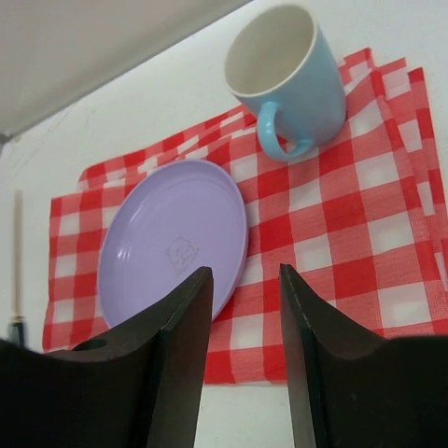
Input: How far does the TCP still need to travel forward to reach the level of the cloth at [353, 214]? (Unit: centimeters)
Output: 11.9 centimetres
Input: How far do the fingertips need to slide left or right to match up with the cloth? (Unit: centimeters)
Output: 8.3 centimetres right
